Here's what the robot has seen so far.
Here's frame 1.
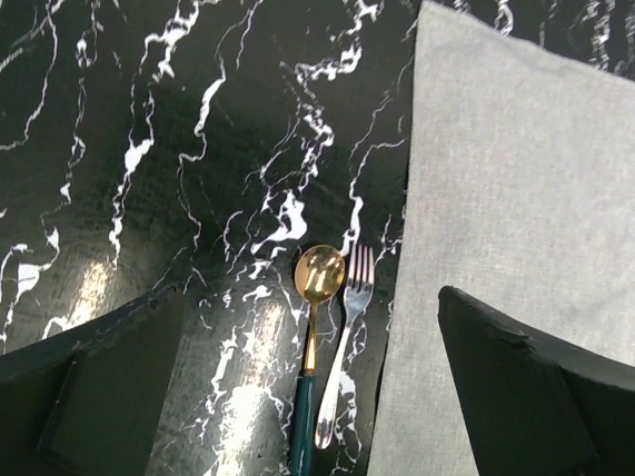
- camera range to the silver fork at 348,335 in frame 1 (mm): 360
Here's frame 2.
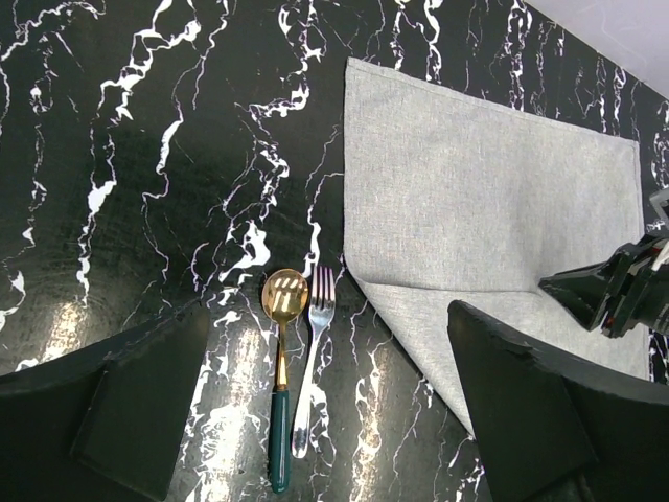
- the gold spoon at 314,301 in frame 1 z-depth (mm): 342
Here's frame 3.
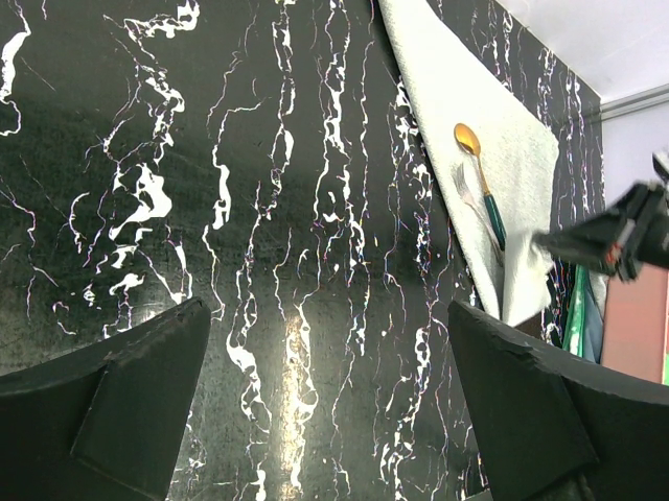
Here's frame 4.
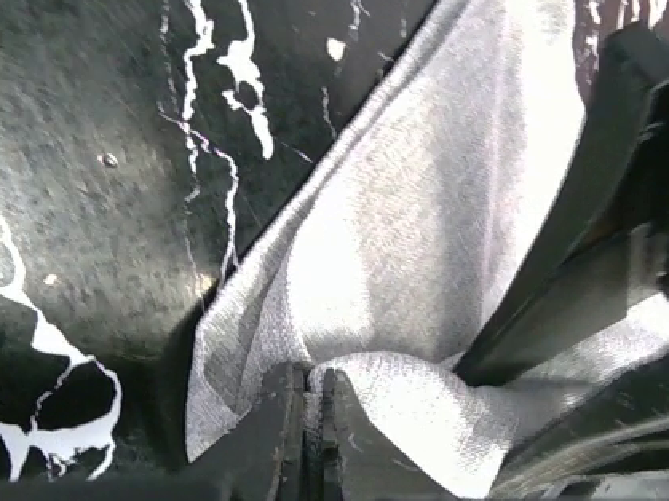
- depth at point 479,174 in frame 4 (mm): 215
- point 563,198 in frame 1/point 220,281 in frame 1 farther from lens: point 563,198 in frame 1
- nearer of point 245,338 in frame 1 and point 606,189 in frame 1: point 245,338 in frame 1
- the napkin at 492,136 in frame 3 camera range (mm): 576
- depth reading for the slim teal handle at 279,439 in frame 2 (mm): 340
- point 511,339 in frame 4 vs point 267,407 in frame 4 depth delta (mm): 70
